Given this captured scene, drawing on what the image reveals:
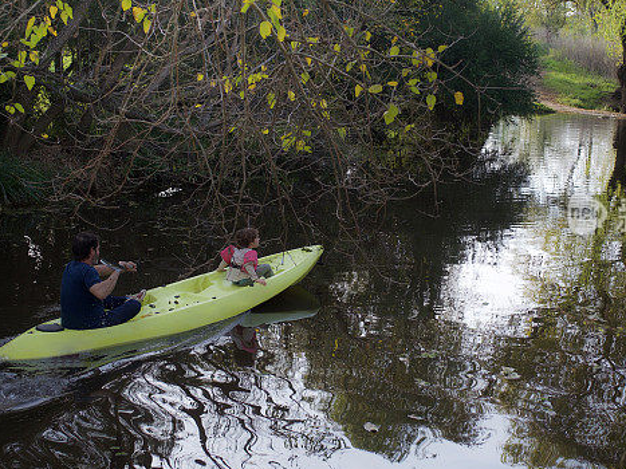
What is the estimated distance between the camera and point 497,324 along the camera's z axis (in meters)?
7.29

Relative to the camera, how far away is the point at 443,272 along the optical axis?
9143 millimetres

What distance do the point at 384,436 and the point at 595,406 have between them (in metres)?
1.61

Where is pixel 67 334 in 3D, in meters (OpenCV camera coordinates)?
(-1.98, 0.80, 6.23)

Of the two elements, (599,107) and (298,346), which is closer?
(298,346)

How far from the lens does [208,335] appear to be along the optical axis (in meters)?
7.05

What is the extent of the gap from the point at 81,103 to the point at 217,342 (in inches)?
221

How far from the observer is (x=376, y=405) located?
5.64m

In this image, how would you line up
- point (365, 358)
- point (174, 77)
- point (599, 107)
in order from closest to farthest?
point (174, 77) < point (365, 358) < point (599, 107)

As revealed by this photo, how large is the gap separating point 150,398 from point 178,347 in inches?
43.6

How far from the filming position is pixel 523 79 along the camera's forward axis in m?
20.1

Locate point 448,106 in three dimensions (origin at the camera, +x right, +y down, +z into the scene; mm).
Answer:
(3146, -2973, 17581)

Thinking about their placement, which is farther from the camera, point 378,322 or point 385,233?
point 385,233

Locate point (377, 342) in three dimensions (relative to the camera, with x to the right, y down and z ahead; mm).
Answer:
(578, 965, 6852)

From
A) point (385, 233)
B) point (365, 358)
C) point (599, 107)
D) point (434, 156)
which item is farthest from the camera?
point (599, 107)

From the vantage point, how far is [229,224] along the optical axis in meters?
9.68

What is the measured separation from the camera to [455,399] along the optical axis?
571 centimetres

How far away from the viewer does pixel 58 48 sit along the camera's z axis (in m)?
10.2

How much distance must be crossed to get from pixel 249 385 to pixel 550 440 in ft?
7.39

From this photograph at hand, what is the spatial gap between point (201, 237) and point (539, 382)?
5701 millimetres

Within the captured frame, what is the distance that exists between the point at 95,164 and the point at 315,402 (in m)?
2.75

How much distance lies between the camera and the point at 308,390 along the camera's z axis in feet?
19.3
